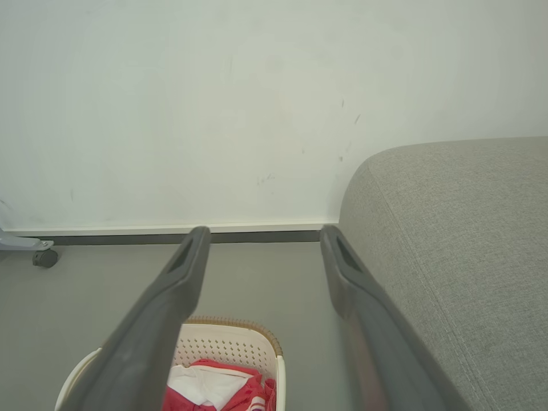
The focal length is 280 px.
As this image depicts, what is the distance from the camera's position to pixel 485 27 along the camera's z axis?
51.0 centimetres

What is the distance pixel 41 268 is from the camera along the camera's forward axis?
828 millimetres

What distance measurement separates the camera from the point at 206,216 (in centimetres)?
79.4

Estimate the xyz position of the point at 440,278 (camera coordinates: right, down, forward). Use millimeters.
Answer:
(160, 69, 258)

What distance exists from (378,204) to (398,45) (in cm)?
34.5

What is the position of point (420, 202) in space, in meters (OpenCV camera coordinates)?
(0.184, -0.004, 0.346)

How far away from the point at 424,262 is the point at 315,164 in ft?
1.425

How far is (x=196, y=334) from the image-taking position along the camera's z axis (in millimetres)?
462

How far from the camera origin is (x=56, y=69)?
0.626 meters

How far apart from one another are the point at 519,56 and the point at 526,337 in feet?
1.917

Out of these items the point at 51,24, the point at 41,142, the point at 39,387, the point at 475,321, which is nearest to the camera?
the point at 475,321

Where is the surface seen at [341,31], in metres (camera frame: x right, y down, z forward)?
(0.128, -0.328, 0.541)

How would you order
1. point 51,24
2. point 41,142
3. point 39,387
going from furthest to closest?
point 41,142 → point 51,24 → point 39,387

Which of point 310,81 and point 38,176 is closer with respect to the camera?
point 310,81

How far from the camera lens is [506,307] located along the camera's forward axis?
0.687ft

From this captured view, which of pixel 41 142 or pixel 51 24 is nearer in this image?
pixel 51 24

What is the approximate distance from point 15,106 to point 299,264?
0.818 metres

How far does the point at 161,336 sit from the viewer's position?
6.7 cm

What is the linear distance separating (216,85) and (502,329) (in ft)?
2.032

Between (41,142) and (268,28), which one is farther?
(41,142)

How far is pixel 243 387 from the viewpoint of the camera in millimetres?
427

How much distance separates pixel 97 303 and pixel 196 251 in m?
0.776

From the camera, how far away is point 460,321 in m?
0.220
